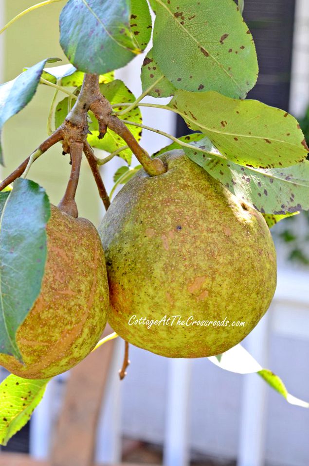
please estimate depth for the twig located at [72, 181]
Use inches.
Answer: 14.5 in
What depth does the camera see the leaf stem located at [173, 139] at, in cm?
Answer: 37.3 cm
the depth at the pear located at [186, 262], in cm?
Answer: 36.6 cm
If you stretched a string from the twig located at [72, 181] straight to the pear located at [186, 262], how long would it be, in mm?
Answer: 57 mm
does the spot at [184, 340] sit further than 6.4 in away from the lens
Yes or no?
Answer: yes
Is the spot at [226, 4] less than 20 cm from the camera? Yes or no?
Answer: no
